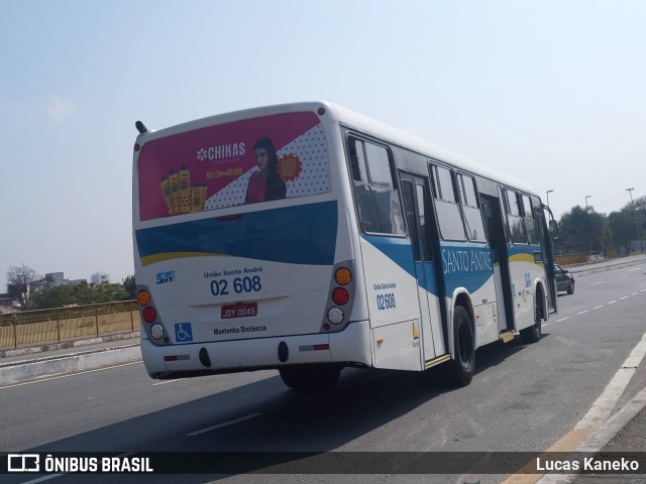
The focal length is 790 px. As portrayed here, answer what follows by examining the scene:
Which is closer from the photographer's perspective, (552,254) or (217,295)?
(217,295)

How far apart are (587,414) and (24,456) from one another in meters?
6.21

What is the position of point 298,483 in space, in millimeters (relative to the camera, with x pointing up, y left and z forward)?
(-2034, 208, 6656)

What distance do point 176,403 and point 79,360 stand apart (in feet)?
28.5

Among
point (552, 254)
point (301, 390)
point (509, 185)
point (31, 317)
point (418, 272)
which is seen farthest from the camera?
point (31, 317)

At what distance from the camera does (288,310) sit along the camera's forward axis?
324 inches

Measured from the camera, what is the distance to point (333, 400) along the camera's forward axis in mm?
11031

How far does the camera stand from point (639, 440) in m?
7.10

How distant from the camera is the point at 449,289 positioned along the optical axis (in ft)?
35.3

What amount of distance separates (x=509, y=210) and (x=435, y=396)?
18.9 feet

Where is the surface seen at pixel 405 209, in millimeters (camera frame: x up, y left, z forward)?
(404, -1014, 9750)

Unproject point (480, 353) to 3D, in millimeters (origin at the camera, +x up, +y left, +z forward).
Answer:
(-2232, -3161, 15828)

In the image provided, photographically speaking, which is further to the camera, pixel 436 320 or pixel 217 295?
pixel 436 320

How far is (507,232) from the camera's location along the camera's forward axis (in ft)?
48.1

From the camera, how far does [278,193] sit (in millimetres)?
8453

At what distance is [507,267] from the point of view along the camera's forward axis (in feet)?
46.7

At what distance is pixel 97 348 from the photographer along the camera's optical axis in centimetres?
2745

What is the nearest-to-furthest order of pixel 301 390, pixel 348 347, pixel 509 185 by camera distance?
pixel 348 347
pixel 301 390
pixel 509 185

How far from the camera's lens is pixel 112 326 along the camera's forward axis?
32.0 m

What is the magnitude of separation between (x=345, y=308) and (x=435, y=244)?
2926mm

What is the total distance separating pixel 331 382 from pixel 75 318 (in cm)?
2026

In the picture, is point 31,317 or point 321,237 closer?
point 321,237

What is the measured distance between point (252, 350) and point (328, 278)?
1.12 metres
